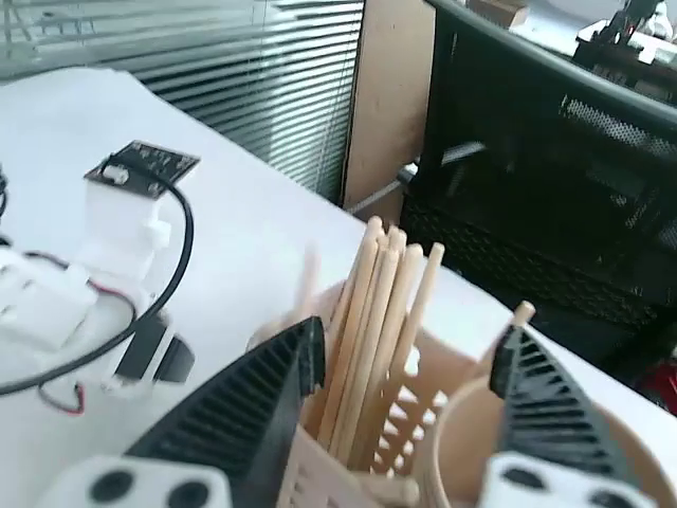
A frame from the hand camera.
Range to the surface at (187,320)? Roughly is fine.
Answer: ~15 inches
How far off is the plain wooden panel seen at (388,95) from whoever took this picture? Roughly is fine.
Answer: ~48 inches
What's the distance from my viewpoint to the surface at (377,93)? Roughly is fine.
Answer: ~46 inches
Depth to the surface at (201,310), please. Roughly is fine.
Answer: ~15 inches
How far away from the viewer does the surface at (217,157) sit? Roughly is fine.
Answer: ~22 inches
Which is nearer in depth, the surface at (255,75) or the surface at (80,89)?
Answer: the surface at (80,89)
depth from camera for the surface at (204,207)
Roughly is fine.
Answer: ~19 inches
